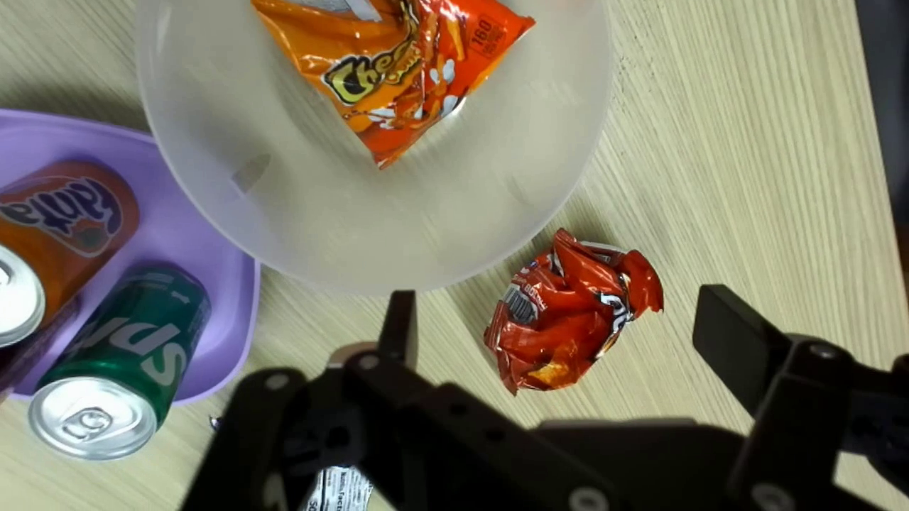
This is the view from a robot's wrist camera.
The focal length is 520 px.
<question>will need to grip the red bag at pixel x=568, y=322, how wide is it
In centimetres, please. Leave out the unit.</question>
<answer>7.6</answer>
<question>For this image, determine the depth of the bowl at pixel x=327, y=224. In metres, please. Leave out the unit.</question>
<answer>0.286</answer>
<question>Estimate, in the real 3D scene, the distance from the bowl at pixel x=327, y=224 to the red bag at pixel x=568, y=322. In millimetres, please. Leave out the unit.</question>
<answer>164</answer>
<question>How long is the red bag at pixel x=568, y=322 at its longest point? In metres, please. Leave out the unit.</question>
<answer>0.117</answer>
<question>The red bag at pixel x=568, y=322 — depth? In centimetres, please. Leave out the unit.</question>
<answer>33.7</answer>
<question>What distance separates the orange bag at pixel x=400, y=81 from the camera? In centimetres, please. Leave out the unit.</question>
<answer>25.5</answer>
